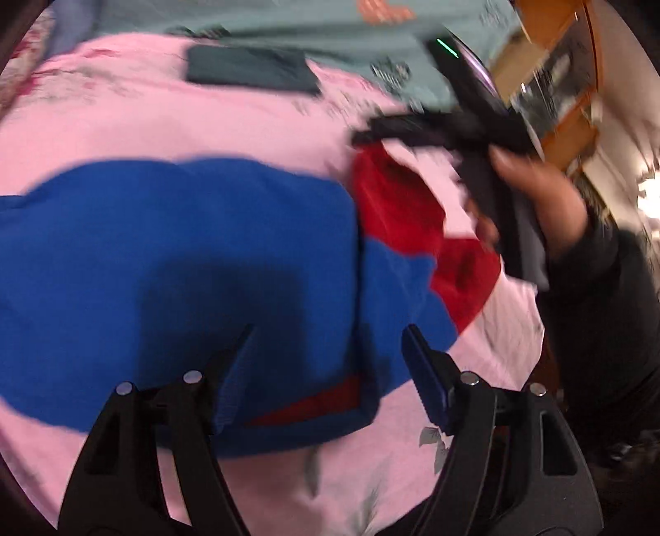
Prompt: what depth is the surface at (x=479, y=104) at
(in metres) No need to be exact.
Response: 0.12

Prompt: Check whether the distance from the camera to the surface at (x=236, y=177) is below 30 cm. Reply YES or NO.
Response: YES

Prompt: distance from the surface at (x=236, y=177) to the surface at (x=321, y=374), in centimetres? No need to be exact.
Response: 15

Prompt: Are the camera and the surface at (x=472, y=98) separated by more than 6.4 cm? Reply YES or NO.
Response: YES

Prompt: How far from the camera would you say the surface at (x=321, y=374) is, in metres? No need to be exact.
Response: 0.14

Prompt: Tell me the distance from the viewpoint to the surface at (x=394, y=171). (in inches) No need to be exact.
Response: 11

